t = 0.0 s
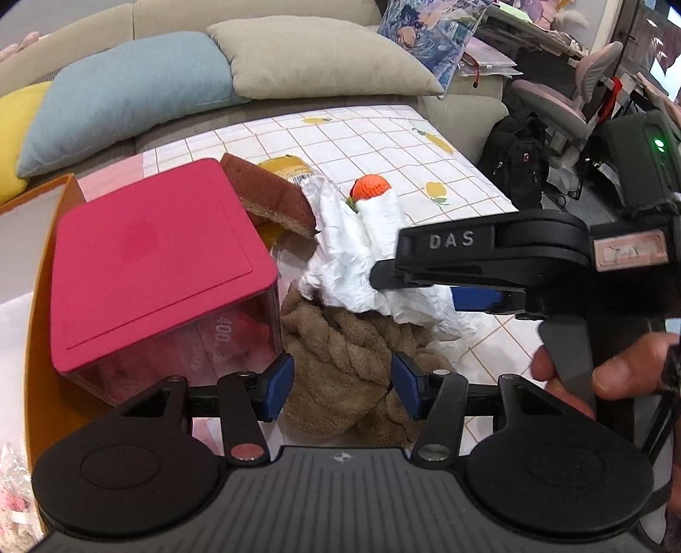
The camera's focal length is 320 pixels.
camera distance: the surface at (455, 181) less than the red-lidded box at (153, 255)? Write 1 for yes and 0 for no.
0

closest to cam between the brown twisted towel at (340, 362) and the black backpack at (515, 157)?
brown twisted towel

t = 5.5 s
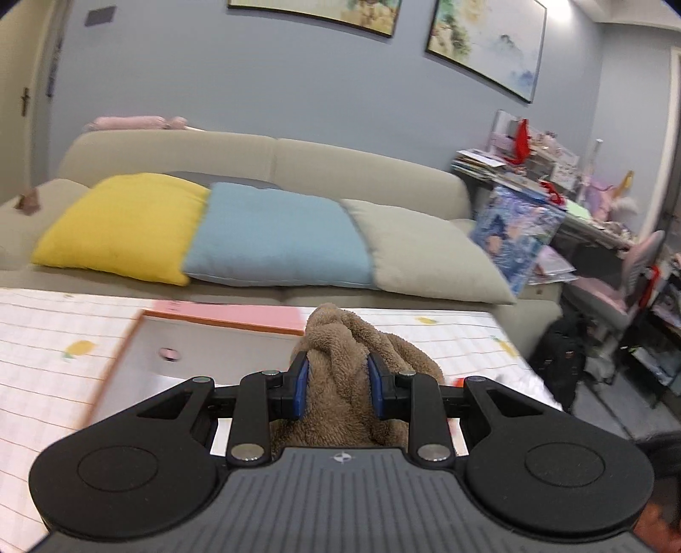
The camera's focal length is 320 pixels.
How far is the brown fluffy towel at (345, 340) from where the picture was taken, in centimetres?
14.6

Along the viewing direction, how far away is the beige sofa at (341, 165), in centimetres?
129.9

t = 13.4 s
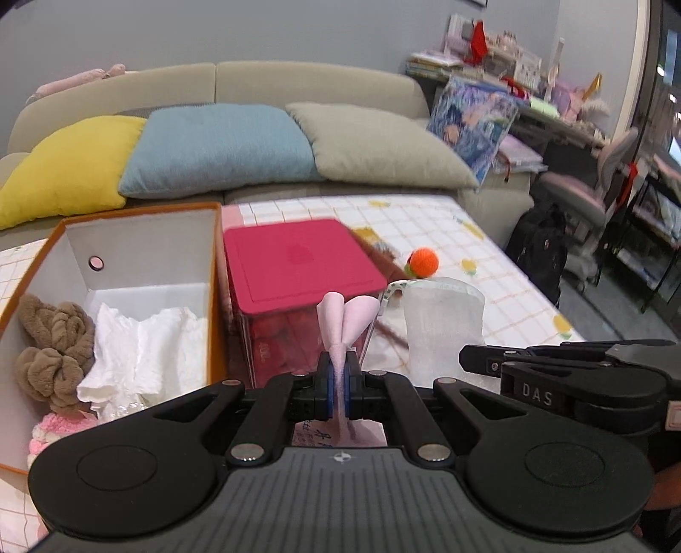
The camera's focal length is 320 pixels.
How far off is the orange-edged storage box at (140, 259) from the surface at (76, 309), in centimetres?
10.9

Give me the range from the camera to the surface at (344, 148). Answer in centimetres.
64.7

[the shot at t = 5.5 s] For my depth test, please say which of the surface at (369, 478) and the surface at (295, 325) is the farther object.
surface at (295, 325)

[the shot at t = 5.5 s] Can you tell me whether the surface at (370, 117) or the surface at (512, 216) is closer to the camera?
surface at (512, 216)

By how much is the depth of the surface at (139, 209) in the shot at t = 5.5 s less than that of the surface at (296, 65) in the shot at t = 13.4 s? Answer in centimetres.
48.1

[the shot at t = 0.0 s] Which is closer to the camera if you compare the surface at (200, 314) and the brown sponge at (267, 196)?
surface at (200, 314)

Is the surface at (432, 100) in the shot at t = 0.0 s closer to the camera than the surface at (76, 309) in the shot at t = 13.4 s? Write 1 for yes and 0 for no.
0

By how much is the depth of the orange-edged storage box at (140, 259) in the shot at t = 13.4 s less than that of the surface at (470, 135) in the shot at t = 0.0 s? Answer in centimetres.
43.6

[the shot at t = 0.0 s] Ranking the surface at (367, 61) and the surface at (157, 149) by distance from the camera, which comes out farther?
surface at (367, 61)

